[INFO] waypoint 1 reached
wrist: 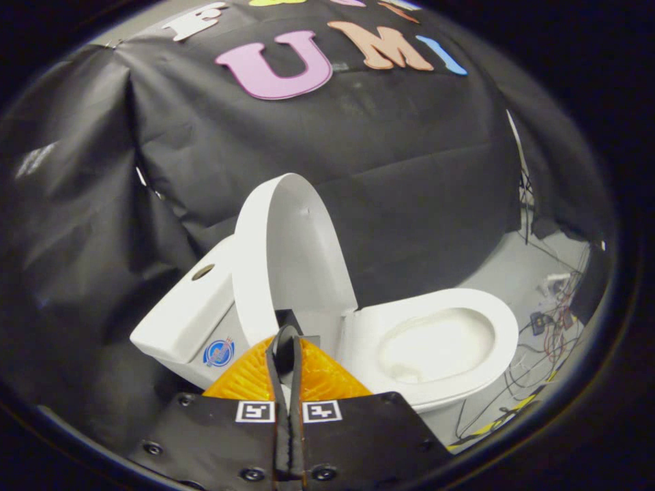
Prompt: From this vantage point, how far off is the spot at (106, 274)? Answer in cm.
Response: Approx. 23.4 cm.

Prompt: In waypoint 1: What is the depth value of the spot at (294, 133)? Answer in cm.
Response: Approx. 49.1 cm.

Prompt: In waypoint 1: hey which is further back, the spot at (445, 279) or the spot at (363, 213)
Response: The spot at (445, 279).

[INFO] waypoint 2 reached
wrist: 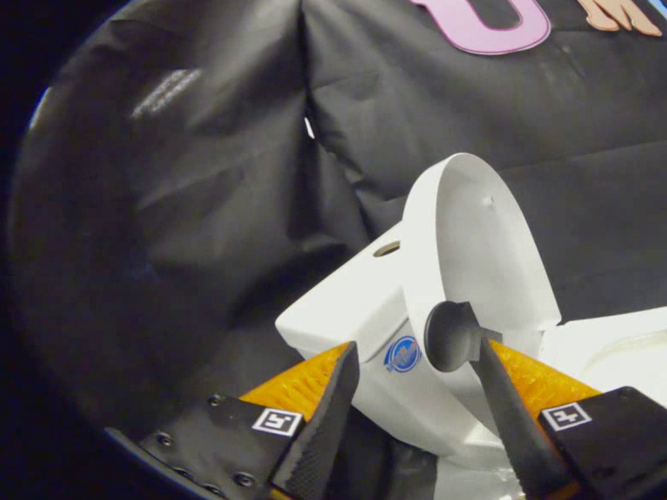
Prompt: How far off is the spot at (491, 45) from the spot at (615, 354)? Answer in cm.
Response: Approx. 76.0 cm.

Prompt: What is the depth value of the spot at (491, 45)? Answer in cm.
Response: Approx. 35.1 cm.

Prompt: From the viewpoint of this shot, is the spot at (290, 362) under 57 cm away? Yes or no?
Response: Yes.

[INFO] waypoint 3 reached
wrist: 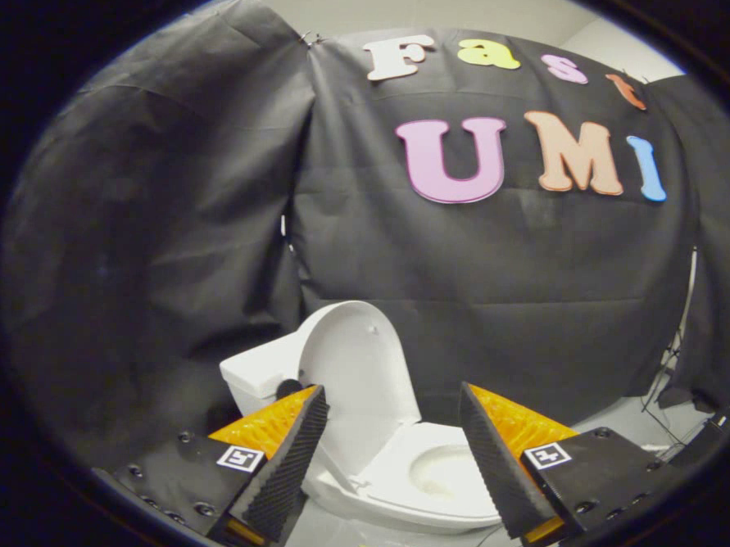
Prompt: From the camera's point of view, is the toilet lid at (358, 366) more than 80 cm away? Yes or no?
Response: No.

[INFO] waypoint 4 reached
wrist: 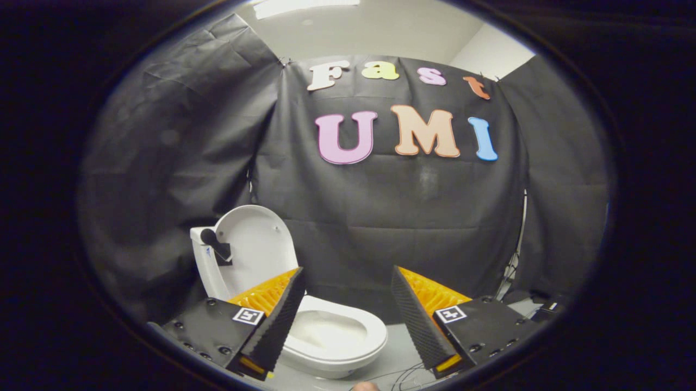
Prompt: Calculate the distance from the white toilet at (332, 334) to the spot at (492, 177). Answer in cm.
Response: Approx. 101.2 cm.

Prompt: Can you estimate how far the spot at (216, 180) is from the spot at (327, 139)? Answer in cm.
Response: Approx. 54.6 cm.

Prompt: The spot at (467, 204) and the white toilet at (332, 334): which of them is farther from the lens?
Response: The spot at (467, 204).

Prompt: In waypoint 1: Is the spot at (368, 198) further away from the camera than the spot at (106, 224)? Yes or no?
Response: Yes.

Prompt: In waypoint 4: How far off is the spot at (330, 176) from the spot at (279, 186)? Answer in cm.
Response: Approx. 26.2 cm.

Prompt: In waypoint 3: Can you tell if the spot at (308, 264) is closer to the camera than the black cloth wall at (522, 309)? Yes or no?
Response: No.

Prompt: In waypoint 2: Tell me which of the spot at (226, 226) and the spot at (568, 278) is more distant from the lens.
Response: The spot at (568, 278).

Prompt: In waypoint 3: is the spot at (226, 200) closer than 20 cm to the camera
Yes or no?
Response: No.

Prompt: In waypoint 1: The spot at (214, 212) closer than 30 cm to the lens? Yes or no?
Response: No.

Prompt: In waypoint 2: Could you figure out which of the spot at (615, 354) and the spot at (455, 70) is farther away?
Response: The spot at (455, 70).

